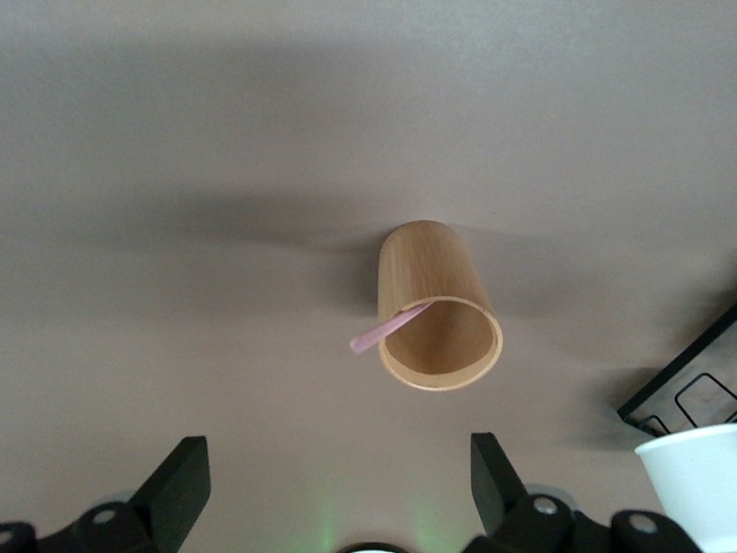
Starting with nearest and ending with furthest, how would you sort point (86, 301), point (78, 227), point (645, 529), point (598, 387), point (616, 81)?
point (645, 529), point (616, 81), point (78, 227), point (86, 301), point (598, 387)

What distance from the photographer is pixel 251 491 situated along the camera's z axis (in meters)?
0.57

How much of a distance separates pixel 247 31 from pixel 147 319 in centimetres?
28.1

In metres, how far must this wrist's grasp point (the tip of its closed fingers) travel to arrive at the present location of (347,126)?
0.25

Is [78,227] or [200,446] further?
[78,227]

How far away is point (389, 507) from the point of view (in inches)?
22.93

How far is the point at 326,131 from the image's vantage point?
346 mm

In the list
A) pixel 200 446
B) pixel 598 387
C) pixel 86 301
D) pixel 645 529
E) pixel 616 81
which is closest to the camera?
pixel 645 529

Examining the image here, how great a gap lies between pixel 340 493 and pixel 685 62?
56.5 cm

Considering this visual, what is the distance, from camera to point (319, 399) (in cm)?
48.7

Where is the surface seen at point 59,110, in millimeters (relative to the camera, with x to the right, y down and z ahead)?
(-240, -129, 339)

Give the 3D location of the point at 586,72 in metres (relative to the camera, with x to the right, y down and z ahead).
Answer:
(0.157, -0.151, 0.323)

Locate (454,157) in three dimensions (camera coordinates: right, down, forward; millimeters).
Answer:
(66, -97, 355)

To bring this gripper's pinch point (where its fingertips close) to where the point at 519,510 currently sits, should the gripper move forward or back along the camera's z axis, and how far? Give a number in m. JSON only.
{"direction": "back", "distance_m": 0.061}

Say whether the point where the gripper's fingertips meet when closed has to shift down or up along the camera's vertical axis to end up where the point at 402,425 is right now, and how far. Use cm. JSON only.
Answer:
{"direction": "down", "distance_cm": 10.8}

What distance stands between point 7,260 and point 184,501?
1.312 feet

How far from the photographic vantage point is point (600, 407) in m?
0.49

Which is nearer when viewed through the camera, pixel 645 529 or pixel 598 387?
pixel 645 529

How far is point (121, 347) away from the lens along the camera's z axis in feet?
1.49

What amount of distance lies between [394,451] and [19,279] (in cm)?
42.7

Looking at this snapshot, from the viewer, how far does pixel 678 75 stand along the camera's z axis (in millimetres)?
323

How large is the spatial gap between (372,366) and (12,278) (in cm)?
35.4

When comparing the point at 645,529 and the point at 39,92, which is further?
the point at 39,92

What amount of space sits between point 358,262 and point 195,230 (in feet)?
0.48

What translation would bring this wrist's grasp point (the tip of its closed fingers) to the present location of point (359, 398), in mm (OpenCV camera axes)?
(-2, 71, 322)

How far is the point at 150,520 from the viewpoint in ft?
0.37

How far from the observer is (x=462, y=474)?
1.799 ft
